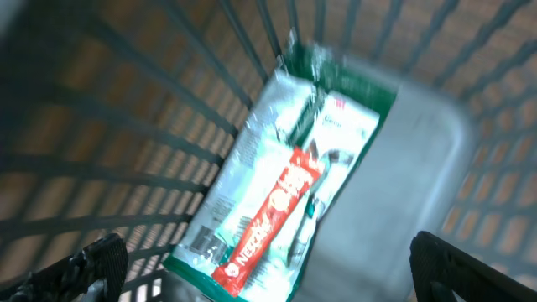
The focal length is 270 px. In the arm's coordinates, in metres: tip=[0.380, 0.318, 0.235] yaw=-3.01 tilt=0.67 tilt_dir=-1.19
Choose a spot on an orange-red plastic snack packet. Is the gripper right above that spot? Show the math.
Orange-red plastic snack packet: at (303, 172)
Where the gripper would land: (302, 218)
Offset right in the image ≈ 0.002 m
Offset up in the image ≈ 0.047 m
Image right, in the arm's axes = (cos(yaw), sin(yaw)) = (cos(-3.01), sin(-3.01)) = (-0.991, -0.131)
Image up, in the arm's axes = (-sin(yaw), cos(yaw)) = (0.131, -0.991)
Move = offset right × image right + offset up × image up = 0.002 × (-0.991, -0.131) + 0.047 × (0.131, -0.991) = (0.004, -0.047) m
New position = tip + move = (0.380, 0.318) + (0.004, -0.047) = (0.384, 0.271) m
Distance to move = √(0.004² + (-0.047)²) = 0.047 m
Lined up (within 0.02 m)? 0.047 ≥ 0.02, so no
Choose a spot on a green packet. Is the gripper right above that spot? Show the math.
Green packet: at (308, 62)
Where the gripper would land: (302, 218)
Offset right in the image ≈ 0.009 m
Offset up in the image ≈ 0.179 m
Image right, in the arm's axes = (cos(yaw), sin(yaw)) = (cos(-3.01), sin(-3.01)) = (-0.991, -0.131)
Image up, in the arm's axes = (-sin(yaw), cos(yaw)) = (0.131, -0.991)
Move = offset right × image right + offset up × image up = 0.009 × (-0.991, -0.131) + 0.179 × (0.131, -0.991) = (0.015, -0.179) m
New position = tip + move = (0.380, 0.318) + (0.015, -0.179) = (0.395, 0.139) m
Distance to move = √(0.015² + (-0.179)²) = 0.180 m
Lined up (within 0.02 m)? 0.180 ≥ 0.02, so no
